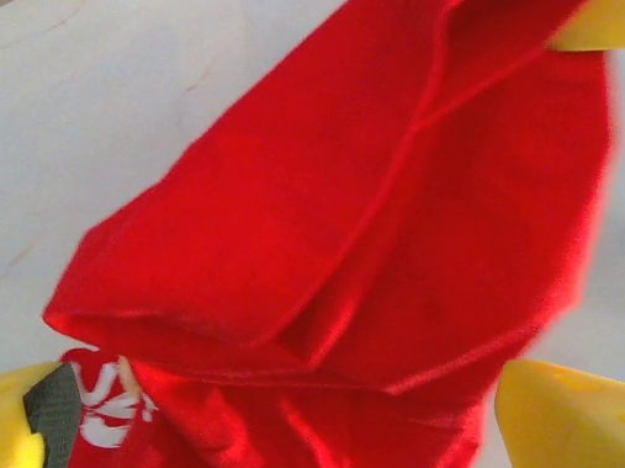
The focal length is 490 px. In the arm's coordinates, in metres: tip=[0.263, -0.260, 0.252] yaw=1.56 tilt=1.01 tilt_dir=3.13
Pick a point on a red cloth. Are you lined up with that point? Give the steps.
Red cloth: pixel (311, 250)
Going straight down, the gripper lands at: (283, 455)
Gap right in the image ≈ 0.006 m
Gap up in the image ≈ 0.028 m
Image right, in the arm's axes = (cos(yaw), sin(yaw)) = (cos(1.56), sin(1.56)) = (0.011, 1.000)
Image up, in the arm's axes = (-sin(yaw), cos(yaw)) = (-1.000, 0.011)
Move = gap right × image right + gap up × image up = 0.006 × (0.011, 1.000) + 0.028 × (-1.000, 0.011) = (-0.028, 0.006) m
New position = tip + move = (0.263, -0.260) + (-0.028, 0.006) = (0.235, -0.254) m
Length of the move = √((-0.028)² + 0.006²) = 0.029 m
Lined up (within 0.02 m)? 0.029 ≥ 0.02, so no
